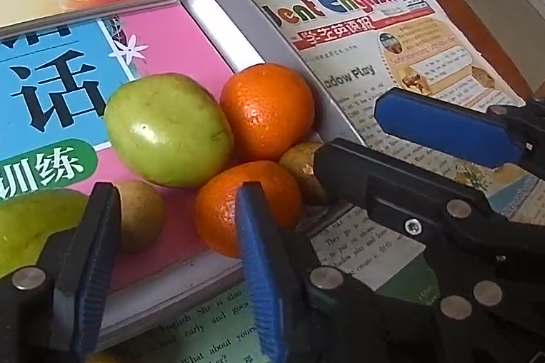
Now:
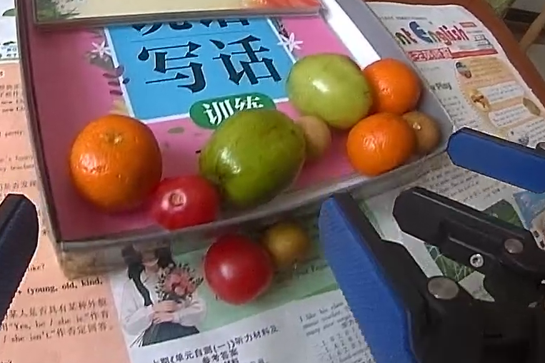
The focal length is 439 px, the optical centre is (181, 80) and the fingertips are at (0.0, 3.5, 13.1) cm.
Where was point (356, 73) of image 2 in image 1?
[201, 106]
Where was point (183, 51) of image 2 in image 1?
out of view
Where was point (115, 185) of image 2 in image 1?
out of view
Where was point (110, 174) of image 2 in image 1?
out of view
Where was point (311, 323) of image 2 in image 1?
out of view
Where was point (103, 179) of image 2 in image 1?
out of view
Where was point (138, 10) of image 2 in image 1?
out of view
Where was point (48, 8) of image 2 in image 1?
out of view
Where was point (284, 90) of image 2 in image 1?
[106, 133]
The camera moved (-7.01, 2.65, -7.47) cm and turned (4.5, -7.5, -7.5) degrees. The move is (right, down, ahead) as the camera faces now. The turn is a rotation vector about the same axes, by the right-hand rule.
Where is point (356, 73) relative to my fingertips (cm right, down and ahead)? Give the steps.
Same point in image 1: (201, 106)
Lens distortion: too large to triangulate
Depth: about 22.3 cm
Right of the camera: about 9.5 cm
Down from the camera: about -0.4 cm
From the fingertips = (right, down, depth) - fingertips = (9.5, -0.4, 22.3) - (0.0, 3.5, 13.1) = (9.5, -3.9, 9.2) cm
If I closed now, would that point be between the fingertips? no
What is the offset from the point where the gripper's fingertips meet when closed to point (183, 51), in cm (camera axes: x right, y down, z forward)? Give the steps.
Same point in image 1: out of view, so can't triangulate
Depth: about 26.4 cm
Right of the camera = (x - centre x) * depth / focal length = (183 - 181) * 26.4 / 439 = 0.1 cm
Down from the camera = (y - centre y) * depth / focal length = (51 - 80) * 26.4 / 439 = -1.7 cm
From the fingertips = (right, down, depth) - fingertips = (0.1, -1.7, 26.4) - (0.0, 3.5, 13.1) = (0.1, -5.2, 13.3) cm
If I closed now, would that point be between the fingertips? no
